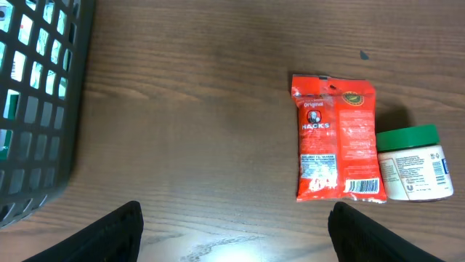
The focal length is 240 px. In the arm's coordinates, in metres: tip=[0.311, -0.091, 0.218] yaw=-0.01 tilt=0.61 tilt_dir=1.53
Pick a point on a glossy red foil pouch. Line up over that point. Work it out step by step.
Glossy red foil pouch: pixel (335, 101)
Going straight down, the gripper lands at: (229, 182)
Offset right in the picture ~ 0.134 m
Offset up in the picture ~ 0.104 m
Picture right, in the arm's axes = (cos(yaw), sin(yaw)) = (cos(-0.01), sin(-0.01)) = (1.000, -0.010)
Picture up, in the arm's axes = (-sin(yaw), cos(yaw)) = (0.010, 1.000)
Move = offset right * picture right + offset up * picture up = 0.134 * (1.000, -0.010) + 0.104 * (0.010, 1.000) = (0.135, 0.103) m
Goal = tip + move = (0.311, -0.091) + (0.135, 0.103) = (0.446, 0.012) m
Distance to move = sqrt(0.135**2 + 0.103**2) = 0.170 m
Lined up before the move (within 0.02 m)? 0.170 >= 0.02, so no
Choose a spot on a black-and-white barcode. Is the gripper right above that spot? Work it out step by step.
Black-and-white barcode: pixel (360, 185)
Going straight down, the gripper lands at: (229, 182)
Offset right in the picture ~ 0.161 m
Offset up in the picture ~ -0.002 m
Picture right, in the arm's axes = (cos(yaw), sin(yaw)) = (cos(-0.01), sin(-0.01)) = (1.000, -0.010)
Picture up, in the arm's axes = (-sin(yaw), cos(yaw)) = (0.010, 1.000)
Move = offset right * picture right + offset up * picture up = 0.161 * (1.000, -0.010) + (-0.002) * (0.010, 1.000) = (0.161, -0.004) m
Goal = tip + move = (0.311, -0.091) + (0.161, -0.004) = (0.472, -0.095) m
Distance to move = sqrt(0.161**2 + (-0.004)**2) = 0.161 m
Lined up (within 0.02 m)? 0.161 >= 0.02, so no
